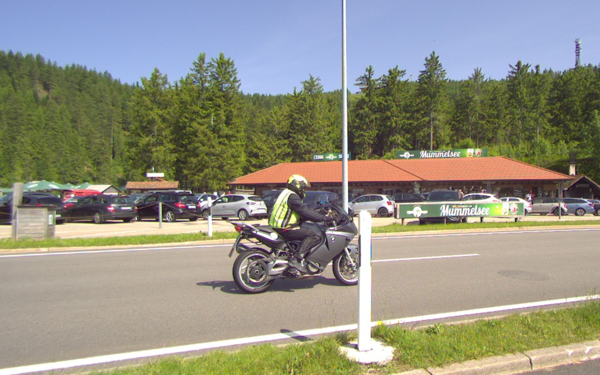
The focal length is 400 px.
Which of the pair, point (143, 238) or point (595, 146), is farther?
point (595, 146)

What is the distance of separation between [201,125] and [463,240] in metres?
46.7

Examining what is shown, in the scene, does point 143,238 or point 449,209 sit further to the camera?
point 449,209

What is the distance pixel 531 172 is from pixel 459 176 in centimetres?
749

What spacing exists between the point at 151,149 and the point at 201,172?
501 inches

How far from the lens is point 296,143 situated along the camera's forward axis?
73805 millimetres

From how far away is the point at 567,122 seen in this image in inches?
2917

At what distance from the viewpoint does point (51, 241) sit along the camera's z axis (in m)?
9.89

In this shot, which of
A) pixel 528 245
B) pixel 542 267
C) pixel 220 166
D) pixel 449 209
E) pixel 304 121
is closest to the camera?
pixel 542 267

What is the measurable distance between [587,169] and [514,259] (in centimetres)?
4801

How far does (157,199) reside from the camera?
16825 millimetres

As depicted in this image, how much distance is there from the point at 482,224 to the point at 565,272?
24.8 feet

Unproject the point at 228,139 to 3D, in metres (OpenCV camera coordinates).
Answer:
(-10.13, -6.56, 57.55)

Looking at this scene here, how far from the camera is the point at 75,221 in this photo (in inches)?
775

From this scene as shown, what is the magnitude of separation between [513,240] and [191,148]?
50152 millimetres

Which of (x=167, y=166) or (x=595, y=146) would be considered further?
(x=167, y=166)

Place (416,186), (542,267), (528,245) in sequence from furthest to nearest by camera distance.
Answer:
(416,186) → (528,245) → (542,267)

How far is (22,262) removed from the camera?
25.8ft

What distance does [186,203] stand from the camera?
833 inches

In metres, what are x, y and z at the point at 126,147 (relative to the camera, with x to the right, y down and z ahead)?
(-24.90, -5.50, 59.31)

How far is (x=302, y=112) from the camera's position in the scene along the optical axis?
72226 mm

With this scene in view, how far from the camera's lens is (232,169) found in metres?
53.8

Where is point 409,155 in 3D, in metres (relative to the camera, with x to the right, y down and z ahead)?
(15.32, -4.30, 54.51)
